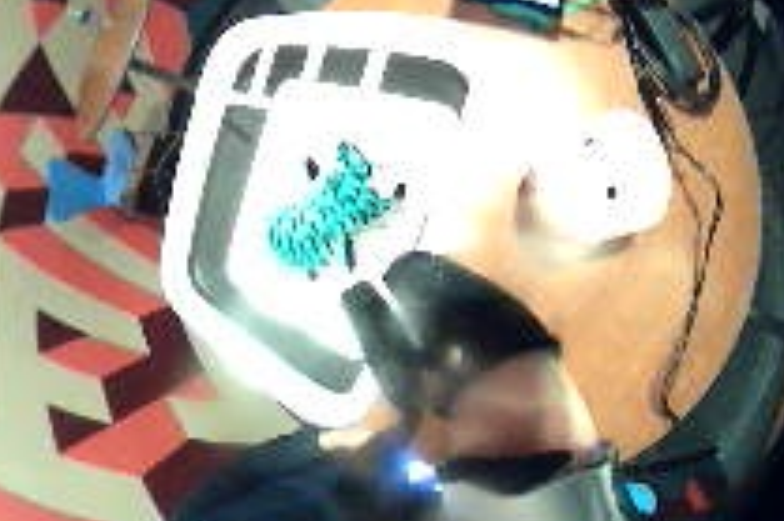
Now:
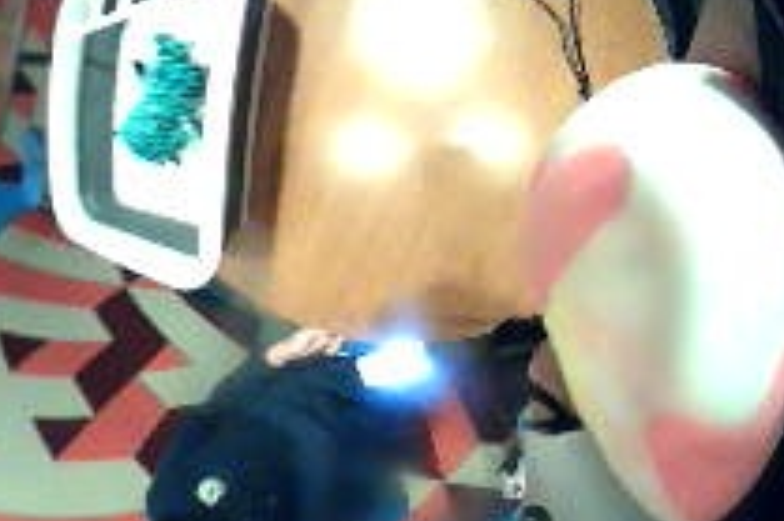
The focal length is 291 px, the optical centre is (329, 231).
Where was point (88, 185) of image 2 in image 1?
[200, 249]
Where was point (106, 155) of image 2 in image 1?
[229, 226]
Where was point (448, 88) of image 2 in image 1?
[602, 272]
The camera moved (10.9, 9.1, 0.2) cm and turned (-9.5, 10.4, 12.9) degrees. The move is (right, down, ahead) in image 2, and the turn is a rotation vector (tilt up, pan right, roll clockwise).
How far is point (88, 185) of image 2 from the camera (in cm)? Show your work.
In image 1: (200, 249)
Lens distortion: too large to triangulate
Estimated depth: about 34.1 cm
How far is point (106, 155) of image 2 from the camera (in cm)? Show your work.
In image 1: (229, 226)
Lens distortion: too large to triangulate
Estimated depth: about 35.4 cm
